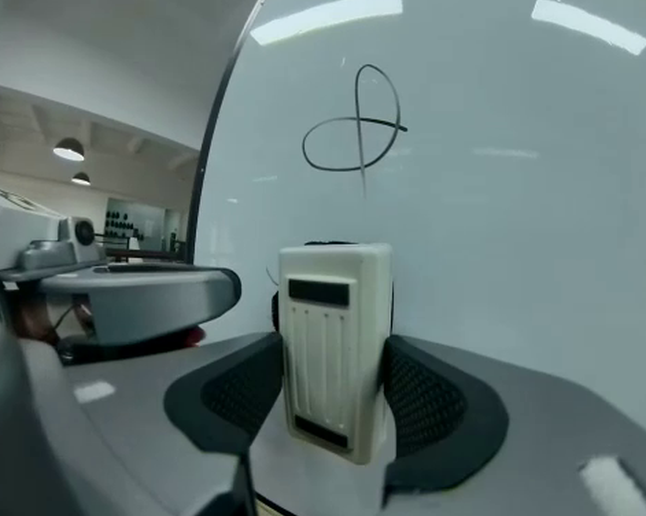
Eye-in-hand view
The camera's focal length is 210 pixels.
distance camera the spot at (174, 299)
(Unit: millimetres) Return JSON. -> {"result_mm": 81}
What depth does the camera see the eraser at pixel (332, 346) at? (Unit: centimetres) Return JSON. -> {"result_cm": 8.7}
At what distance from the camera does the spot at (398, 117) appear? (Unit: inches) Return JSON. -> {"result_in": 4.7}
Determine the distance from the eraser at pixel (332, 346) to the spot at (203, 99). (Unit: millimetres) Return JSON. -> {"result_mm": 2955}
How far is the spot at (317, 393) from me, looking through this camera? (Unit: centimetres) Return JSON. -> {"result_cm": 9.0}
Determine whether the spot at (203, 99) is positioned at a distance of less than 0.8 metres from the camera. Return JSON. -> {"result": false}
